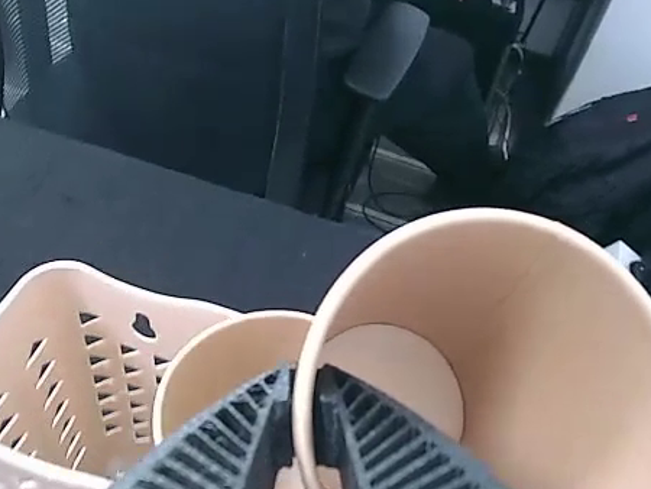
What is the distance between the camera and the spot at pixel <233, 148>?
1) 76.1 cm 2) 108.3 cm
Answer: 1
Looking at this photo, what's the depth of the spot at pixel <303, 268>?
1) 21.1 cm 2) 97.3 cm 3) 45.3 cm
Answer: 3
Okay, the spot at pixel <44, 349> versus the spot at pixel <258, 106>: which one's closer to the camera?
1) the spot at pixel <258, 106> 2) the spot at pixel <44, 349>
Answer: 2
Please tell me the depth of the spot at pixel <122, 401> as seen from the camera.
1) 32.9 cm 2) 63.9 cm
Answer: 1
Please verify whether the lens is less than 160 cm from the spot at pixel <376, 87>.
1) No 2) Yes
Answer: 2
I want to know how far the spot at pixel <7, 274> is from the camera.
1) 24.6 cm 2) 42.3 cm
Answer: 2
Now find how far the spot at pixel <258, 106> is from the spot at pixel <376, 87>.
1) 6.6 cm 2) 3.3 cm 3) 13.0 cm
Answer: 3
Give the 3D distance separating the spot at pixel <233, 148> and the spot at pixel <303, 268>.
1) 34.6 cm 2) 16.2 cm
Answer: 1
